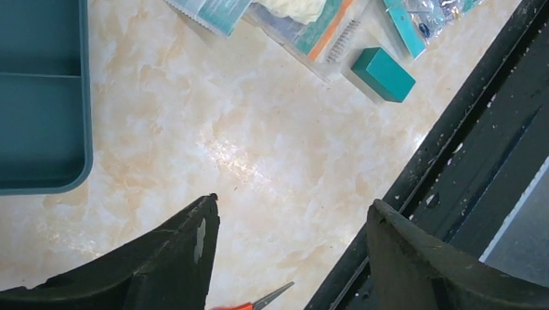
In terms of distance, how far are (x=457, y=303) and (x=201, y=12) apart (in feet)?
0.930

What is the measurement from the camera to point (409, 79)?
1.178 ft

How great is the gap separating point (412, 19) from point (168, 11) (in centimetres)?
22.0

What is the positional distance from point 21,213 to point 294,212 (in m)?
0.218

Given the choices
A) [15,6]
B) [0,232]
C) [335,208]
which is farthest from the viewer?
[335,208]

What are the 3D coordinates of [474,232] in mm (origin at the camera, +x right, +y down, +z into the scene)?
(226, 88, 444)

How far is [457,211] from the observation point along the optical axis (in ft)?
1.430

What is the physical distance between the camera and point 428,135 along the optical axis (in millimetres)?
413

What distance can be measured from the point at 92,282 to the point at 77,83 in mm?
257

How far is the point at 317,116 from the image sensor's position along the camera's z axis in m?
0.364

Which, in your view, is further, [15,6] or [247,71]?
[247,71]

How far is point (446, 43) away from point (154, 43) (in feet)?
0.912

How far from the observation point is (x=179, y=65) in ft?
1.041

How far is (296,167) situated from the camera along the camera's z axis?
1.202 feet

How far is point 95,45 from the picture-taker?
0.296 m

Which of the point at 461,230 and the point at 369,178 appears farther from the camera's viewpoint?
the point at 461,230

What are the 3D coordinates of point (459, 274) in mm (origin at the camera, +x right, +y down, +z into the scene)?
(37, 24, 78)

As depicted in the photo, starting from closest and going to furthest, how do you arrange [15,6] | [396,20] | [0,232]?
[15,6] < [0,232] < [396,20]

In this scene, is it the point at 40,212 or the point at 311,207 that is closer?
the point at 40,212

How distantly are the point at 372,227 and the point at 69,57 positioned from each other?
255 millimetres

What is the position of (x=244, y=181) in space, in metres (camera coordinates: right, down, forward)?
(-0.026, 0.023, 0.353)

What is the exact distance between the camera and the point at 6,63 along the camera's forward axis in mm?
278

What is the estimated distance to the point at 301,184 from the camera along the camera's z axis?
37.1 cm
